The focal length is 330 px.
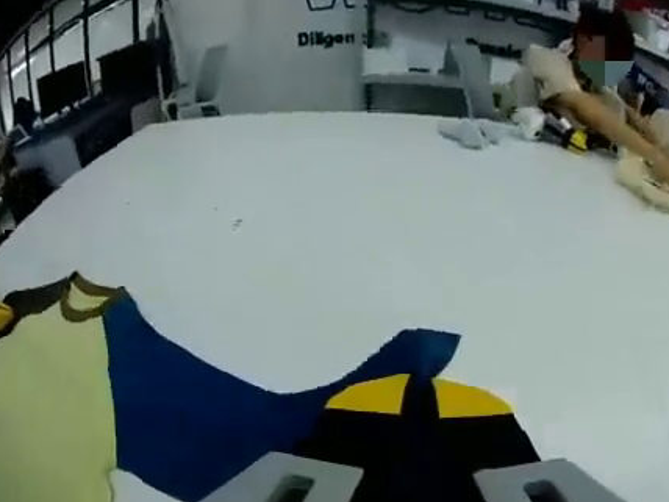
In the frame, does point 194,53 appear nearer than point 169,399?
No

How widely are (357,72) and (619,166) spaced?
215.9 cm

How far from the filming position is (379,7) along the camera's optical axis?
192.9 centimetres

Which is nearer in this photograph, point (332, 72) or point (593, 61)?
point (593, 61)

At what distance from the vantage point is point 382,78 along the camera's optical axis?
1710mm

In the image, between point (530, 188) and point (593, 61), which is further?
point (593, 61)

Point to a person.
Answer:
(596, 96)

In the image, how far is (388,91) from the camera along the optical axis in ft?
7.239

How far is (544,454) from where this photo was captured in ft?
0.592

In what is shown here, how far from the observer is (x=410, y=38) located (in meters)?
1.760

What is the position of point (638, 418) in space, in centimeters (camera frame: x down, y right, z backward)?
(16.1, 25.3, -17.0)

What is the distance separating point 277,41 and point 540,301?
8.666 feet

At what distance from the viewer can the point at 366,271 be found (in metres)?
0.371

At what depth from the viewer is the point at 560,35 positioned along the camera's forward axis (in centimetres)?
170.4

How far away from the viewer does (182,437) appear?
0.214 meters

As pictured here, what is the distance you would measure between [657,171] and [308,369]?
0.841 meters

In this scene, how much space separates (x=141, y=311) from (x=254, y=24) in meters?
2.569

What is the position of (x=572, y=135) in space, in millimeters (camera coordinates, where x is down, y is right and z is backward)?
(-287, 579, -624)
